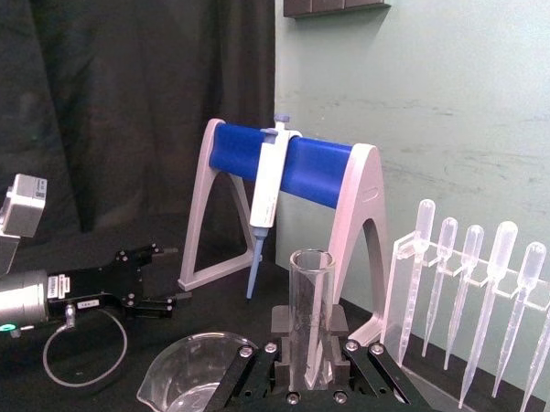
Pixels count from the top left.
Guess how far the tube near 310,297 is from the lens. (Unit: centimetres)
13.6 centimetres
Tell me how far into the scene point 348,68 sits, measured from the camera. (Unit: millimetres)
819 millimetres
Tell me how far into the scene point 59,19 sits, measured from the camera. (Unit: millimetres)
666 millimetres
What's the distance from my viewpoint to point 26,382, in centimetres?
42.5 centimetres
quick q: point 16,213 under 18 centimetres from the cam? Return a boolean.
false
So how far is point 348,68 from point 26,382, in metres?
0.801 metres
